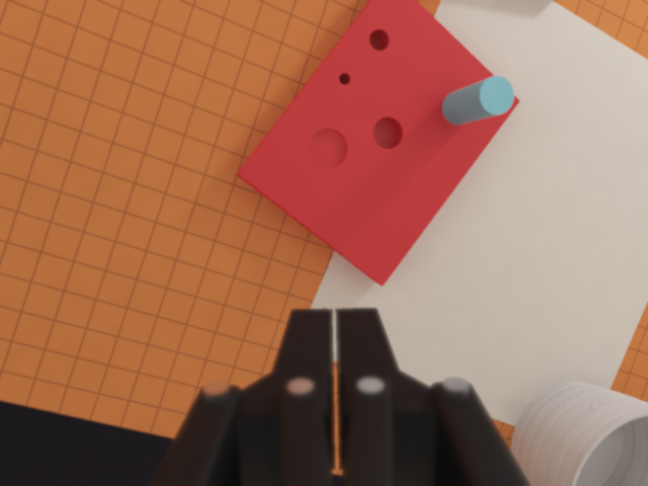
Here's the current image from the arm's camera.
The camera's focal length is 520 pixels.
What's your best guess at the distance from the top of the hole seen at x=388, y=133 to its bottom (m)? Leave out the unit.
0.013

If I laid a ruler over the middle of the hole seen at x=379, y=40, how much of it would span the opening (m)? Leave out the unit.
0.014

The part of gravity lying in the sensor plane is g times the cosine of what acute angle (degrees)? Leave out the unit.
76

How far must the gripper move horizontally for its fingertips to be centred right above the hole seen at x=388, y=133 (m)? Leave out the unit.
0.118

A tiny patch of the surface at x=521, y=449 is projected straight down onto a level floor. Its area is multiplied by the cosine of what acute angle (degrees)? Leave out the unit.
81

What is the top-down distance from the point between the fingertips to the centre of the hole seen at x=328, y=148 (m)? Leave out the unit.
0.083

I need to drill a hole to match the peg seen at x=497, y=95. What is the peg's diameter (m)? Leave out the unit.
0.023

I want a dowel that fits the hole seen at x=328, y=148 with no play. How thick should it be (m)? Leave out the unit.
0.026

